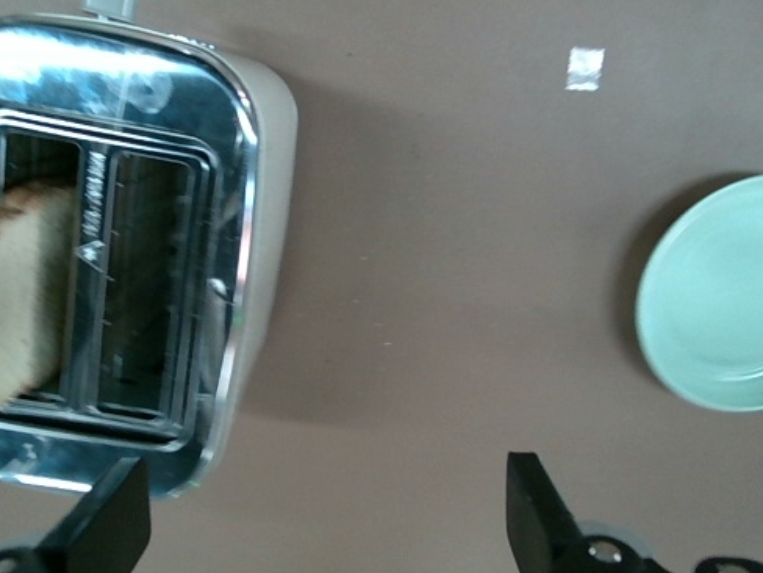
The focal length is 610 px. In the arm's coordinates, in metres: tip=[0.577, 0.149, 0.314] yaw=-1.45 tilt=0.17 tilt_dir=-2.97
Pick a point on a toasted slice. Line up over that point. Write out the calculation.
Toasted slice: pixel (0, 291)
Going straight down, the gripper lands at: (352, 215)
Offset right in the picture ≈ -0.153 m
Offset up in the picture ≈ 0.015 m, ignoring height (the point only appears below the landing spot because of the viewpoint)
Picture right, in the arm's axes = (cos(yaw), sin(yaw)) = (cos(-1.45), sin(-1.45)) = (0.121, -0.993)
Picture up, in the arm's axes = (-sin(yaw), cos(yaw)) = (0.993, 0.121)
Move = offset right × picture right + offset up × picture up = -0.153 × (0.121, -0.993) + 0.015 × (0.993, 0.121) = (-0.004, 0.154) m
New position = tip + move = (0.577, 0.149) + (-0.004, 0.154) = (0.573, 0.303) m
Distance to move = √((-0.004)² + 0.154²) = 0.154 m
Lined up before moving (within 0.02 m)? 0.154 ≥ 0.02, so no
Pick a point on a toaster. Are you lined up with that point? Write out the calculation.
Toaster: pixel (164, 132)
Going straight down, the gripper lands at: (352, 215)
Offset right in the picture ≈ -0.081 m
Offset up in the picture ≈ 0.081 m
Picture right, in the arm's axes = (cos(yaw), sin(yaw)) = (cos(-1.45), sin(-1.45)) = (0.121, -0.993)
Picture up, in the arm's axes = (-sin(yaw), cos(yaw)) = (0.993, 0.121)
Move = offset right × picture right + offset up × picture up = -0.081 × (0.121, -0.993) + 0.081 × (0.993, 0.121) = (0.071, 0.090) m
New position = tip + move = (0.577, 0.149) + (0.071, 0.090) = (0.648, 0.239) m
Distance to move = √(0.071² + 0.090²) = 0.115 m
Lined up (within 0.02 m)? 0.115 ≥ 0.02, so no
